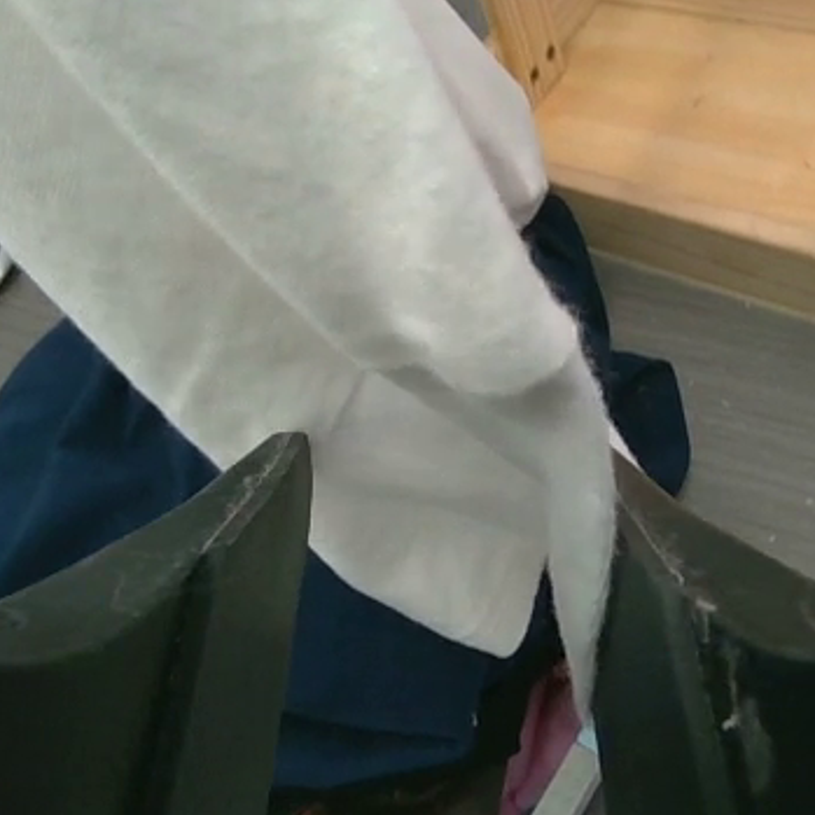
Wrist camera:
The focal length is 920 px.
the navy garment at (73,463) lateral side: left
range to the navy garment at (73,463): 30.1 centimetres
